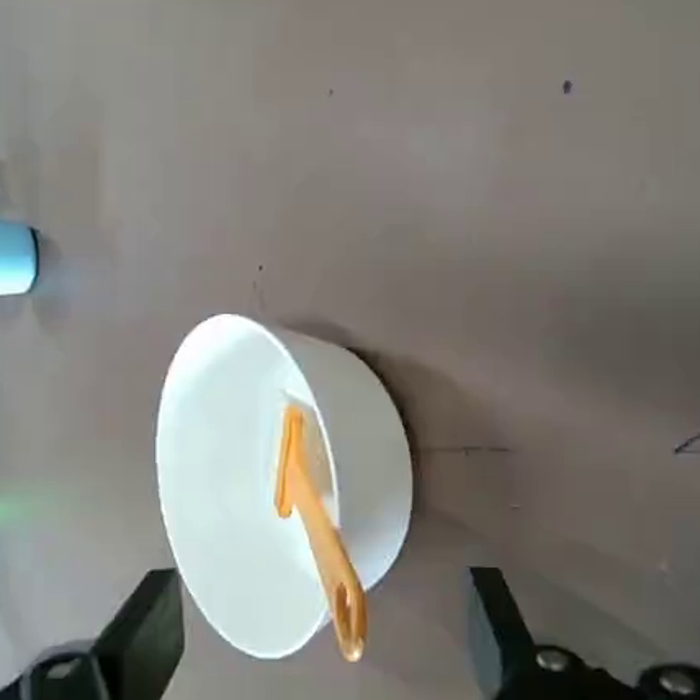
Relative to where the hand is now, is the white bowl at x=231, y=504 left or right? Left.
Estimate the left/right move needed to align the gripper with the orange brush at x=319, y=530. 0.2 inches left.
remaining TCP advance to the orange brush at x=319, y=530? 1.4 inches.
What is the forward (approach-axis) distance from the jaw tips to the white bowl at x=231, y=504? 4.6 inches.
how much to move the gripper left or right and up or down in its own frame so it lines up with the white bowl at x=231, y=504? 1.9 inches left; 0.8 inches down.
